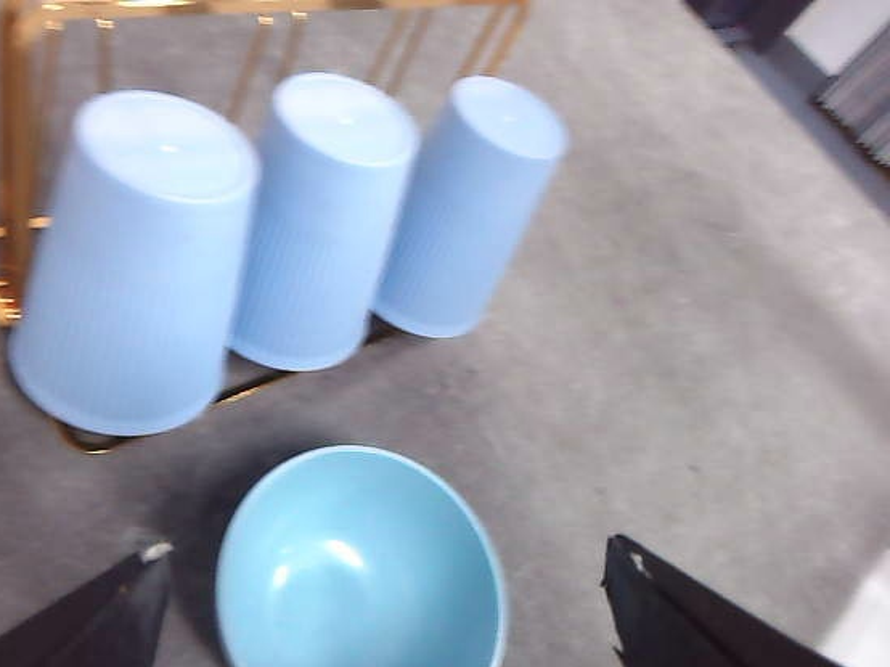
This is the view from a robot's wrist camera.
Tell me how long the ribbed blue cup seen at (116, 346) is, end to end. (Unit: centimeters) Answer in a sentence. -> Measured along its longest side, the ribbed blue cup seen at (116, 346) is about 12.8 centimeters.
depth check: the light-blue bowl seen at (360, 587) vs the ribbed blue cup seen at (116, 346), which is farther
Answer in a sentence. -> Comparing how far the light-blue bowl seen at (360, 587) and the ribbed blue cup seen at (116, 346) are from the camera, the farther is the light-blue bowl.
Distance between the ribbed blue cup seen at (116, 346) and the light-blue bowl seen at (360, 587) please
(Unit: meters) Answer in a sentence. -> distance from the ribbed blue cup seen at (116, 346) to the light-blue bowl seen at (360, 587) is roughly 0.154 meters
